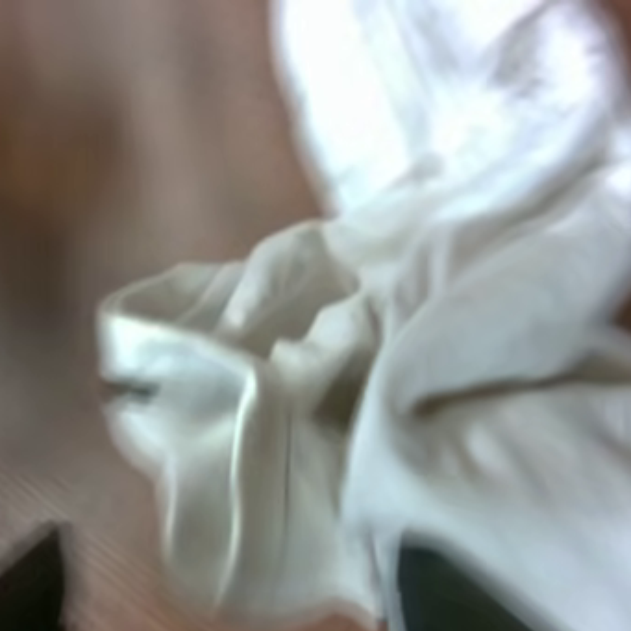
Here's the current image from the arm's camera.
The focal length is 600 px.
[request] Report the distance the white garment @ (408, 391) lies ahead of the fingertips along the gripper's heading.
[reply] approximately 5.2 in
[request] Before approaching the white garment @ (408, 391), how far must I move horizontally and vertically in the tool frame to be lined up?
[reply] 2.5 in right / 1.9 in down
